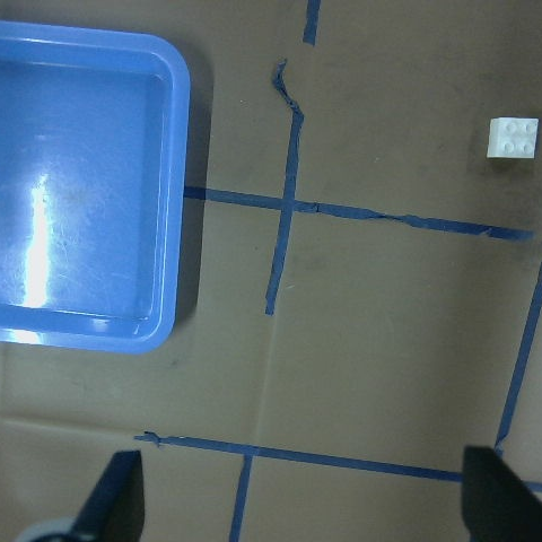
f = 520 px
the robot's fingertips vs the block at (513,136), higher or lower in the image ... lower
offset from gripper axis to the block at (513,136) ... right 19.6 cm / up 14.4 cm
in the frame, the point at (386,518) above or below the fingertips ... below
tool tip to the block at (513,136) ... 37.5 cm
